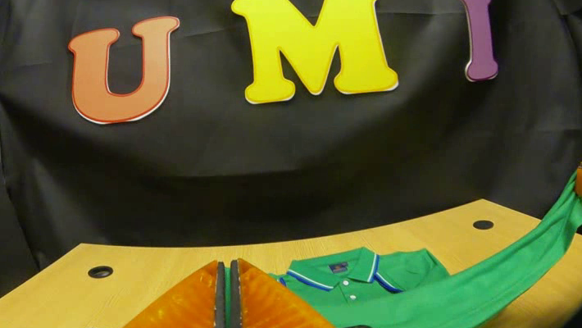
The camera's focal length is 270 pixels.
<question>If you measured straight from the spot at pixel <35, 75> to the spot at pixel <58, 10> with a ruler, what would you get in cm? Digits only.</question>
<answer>22.4</answer>
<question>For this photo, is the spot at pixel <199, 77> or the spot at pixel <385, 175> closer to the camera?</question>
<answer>spot at pixel <199, 77></answer>
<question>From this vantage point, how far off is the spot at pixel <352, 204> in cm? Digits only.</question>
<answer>56.2</answer>
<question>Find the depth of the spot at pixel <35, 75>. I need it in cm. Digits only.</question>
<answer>38.5</answer>
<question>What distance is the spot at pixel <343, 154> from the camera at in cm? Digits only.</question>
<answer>53.0</answer>
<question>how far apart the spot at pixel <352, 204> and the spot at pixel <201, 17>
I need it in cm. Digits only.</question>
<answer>56.3</answer>
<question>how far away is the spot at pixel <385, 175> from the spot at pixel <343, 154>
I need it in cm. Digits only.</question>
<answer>12.0</answer>
